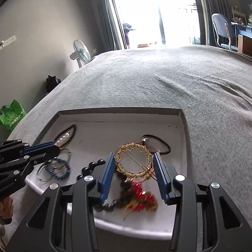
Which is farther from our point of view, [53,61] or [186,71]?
[53,61]

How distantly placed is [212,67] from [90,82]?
1.687ft

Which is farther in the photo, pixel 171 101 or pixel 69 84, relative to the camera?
pixel 69 84

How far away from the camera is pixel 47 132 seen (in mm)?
248

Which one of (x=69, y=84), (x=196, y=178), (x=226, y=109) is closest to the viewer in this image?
(x=196, y=178)

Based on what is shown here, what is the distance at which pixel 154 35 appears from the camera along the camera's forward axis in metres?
1.974

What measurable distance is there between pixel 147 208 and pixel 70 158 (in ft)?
0.533

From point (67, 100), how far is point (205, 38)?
8.011ft

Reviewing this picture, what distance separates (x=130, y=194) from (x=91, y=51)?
2.403m

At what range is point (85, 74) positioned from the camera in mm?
565

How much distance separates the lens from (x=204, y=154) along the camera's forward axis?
0.151 meters

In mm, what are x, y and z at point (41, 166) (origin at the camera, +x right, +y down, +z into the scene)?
(-181, 84, 197)

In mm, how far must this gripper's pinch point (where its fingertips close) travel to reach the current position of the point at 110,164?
36

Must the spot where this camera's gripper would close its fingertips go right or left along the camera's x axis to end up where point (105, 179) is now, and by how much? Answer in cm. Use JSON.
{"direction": "left", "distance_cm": 2.5}

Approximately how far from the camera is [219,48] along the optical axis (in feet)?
1.658

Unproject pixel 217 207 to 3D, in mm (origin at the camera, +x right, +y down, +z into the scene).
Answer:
(51, 46, 40)

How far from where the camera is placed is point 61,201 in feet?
0.209

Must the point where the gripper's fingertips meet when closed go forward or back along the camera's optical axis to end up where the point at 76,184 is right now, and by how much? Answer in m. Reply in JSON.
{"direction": "back", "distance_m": 0.057}

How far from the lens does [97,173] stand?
0.087 m

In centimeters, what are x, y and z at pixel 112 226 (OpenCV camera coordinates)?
(-1.9, 12.3, 10.8)

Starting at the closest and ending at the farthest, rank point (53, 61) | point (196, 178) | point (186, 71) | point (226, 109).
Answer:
point (196, 178) → point (226, 109) → point (186, 71) → point (53, 61)

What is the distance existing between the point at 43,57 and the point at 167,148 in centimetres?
176.6

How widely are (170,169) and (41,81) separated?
1.698 m

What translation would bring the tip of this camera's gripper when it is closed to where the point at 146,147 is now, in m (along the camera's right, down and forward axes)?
(0.025, -0.003, 0.062)

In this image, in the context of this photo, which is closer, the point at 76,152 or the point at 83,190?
the point at 83,190

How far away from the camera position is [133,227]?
0.107 meters

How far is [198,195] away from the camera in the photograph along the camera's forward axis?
5.8cm
